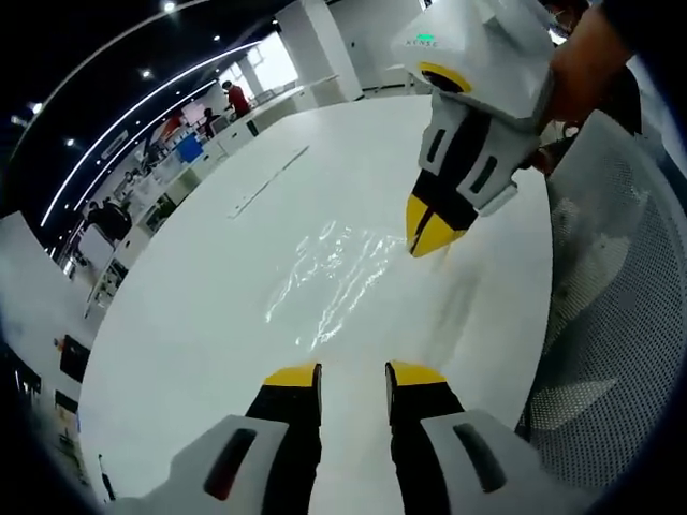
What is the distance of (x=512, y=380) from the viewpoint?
14.6 cm

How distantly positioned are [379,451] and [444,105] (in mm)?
285

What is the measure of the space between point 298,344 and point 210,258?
31.0 centimetres

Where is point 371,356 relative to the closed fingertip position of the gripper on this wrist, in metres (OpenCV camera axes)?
(0.025, 0.046, 0.087)

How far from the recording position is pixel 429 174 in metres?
0.156

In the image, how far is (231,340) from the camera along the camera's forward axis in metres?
0.276

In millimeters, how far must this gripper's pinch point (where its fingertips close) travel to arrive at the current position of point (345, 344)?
111

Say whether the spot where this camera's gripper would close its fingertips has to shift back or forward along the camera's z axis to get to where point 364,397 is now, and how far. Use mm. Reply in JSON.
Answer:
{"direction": "forward", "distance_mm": 63}

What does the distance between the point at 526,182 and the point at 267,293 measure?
1.446 feet

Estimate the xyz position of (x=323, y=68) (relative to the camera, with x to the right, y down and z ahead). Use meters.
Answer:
(-0.444, -3.308, 2.894)

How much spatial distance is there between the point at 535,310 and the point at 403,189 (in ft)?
0.862

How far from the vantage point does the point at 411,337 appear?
0.210m

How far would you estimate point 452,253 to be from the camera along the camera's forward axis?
0.250 m

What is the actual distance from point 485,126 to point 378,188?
0.264m

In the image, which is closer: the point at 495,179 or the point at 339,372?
the point at 495,179

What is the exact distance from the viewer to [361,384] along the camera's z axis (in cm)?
19.6

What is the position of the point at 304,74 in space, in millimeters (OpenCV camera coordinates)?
(-847, -3476, 3182)

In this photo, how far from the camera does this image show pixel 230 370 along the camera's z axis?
24.6 cm

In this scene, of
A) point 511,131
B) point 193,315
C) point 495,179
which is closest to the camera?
point 511,131

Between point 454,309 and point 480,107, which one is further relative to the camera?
point 454,309

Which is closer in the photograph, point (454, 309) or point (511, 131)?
point (511, 131)

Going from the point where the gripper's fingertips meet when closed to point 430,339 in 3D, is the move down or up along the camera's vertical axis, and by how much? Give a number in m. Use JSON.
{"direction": "down", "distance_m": 0.028}

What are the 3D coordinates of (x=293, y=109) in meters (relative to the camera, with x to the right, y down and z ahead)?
(-0.696, -1.864, 2.344)

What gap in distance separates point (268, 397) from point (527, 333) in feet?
0.746

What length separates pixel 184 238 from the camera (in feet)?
1.787

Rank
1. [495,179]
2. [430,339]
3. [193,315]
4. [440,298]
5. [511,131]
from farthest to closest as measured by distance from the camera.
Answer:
[193,315] > [440,298] > [430,339] > [495,179] > [511,131]

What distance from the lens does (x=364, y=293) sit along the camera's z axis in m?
0.259
